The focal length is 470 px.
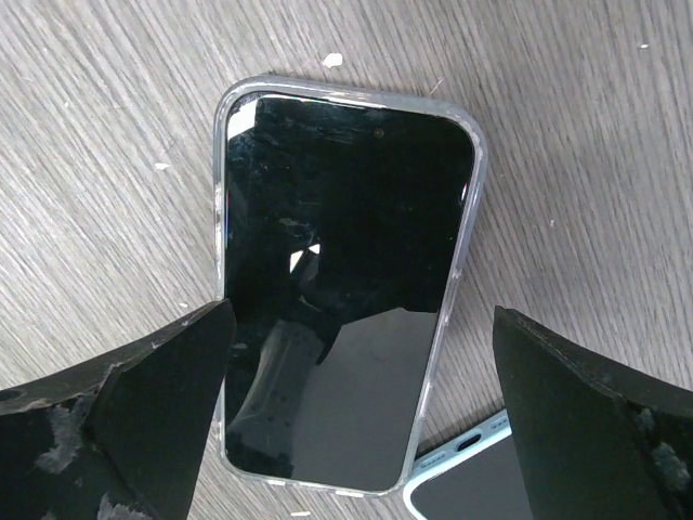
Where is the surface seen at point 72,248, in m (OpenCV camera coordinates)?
(-0.093, -0.004, 0.164)

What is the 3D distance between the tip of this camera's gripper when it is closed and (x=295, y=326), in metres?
0.024

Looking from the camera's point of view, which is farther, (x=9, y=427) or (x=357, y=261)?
(x=357, y=261)

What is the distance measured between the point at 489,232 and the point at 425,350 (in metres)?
0.045

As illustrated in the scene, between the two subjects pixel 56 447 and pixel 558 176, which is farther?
pixel 558 176

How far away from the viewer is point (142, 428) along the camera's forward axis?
95 millimetres

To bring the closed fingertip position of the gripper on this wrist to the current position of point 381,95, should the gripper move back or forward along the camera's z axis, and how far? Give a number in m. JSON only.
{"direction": "back", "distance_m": 0.023}

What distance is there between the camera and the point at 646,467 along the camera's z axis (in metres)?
0.064

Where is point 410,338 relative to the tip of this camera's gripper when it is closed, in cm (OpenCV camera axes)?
(1.7, 0.9, 0.7)

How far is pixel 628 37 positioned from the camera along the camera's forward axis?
0.121 metres

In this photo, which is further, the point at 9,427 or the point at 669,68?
the point at 669,68

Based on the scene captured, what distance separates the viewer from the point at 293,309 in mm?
155

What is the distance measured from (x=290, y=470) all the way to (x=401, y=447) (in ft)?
0.150

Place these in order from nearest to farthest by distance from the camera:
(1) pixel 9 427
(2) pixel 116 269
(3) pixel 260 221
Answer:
(1) pixel 9 427 → (3) pixel 260 221 → (2) pixel 116 269

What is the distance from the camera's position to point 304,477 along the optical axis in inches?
7.38

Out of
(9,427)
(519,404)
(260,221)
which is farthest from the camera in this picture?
(260,221)

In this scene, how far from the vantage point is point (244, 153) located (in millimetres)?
133

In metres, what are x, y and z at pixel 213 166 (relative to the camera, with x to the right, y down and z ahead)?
(-0.039, -0.027, 0.139)

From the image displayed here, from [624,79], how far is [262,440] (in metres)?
0.171

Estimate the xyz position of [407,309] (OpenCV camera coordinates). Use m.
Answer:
(0.020, 0.016, 0.151)

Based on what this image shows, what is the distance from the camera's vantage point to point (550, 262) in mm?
150

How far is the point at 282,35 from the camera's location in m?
0.130

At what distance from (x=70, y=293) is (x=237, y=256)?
70mm

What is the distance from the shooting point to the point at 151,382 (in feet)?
0.321

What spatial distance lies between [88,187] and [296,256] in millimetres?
71

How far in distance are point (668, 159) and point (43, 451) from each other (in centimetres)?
16.3

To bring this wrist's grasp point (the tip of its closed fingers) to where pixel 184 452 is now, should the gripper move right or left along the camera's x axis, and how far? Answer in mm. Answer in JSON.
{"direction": "left", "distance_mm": 44}
